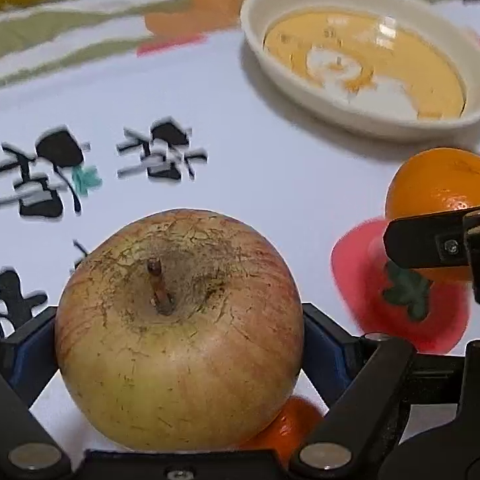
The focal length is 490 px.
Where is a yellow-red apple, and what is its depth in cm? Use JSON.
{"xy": [179, 329], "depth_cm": 11.0}
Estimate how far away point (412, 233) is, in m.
0.153
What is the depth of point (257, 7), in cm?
35.0
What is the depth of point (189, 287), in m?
0.118
